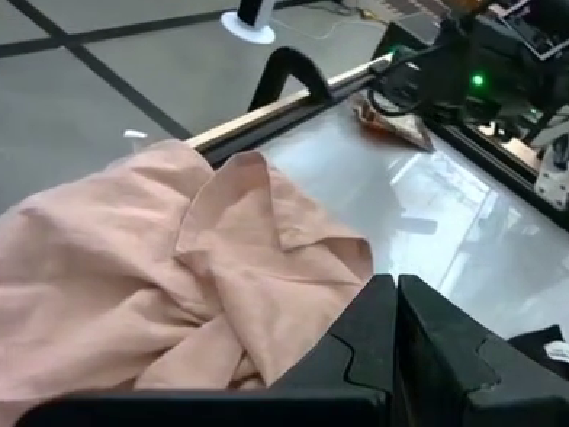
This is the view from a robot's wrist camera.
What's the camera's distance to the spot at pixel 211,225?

39.0 cm

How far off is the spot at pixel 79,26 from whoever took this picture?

213.7 cm

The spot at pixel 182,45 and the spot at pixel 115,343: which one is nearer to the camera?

the spot at pixel 115,343

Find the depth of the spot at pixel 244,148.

48.2 cm

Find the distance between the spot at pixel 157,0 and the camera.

255.3 cm

